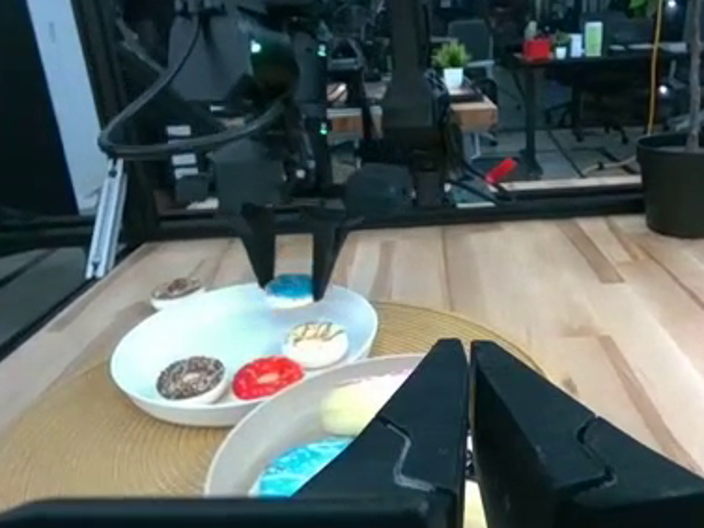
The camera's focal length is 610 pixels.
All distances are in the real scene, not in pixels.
What distance is there between the spot at pixel 555,299 and the spot at pixel 294,368? About 0.247 m.
What distance is there between the spot at pixel 592,271 and the spot at pixel 359,208? About 0.261 m.
What distance is there between the spot at pixel 548,12 and the spot at pixel 689,297? About 3.487 m.
Estimate how far from the lens the spot at pixel 555,299 is. Depth: 0.524 m.
Which of these is closer to the viewer: the spot at pixel 548,12 or the spot at pixel 27,75? The spot at pixel 27,75 is in front.
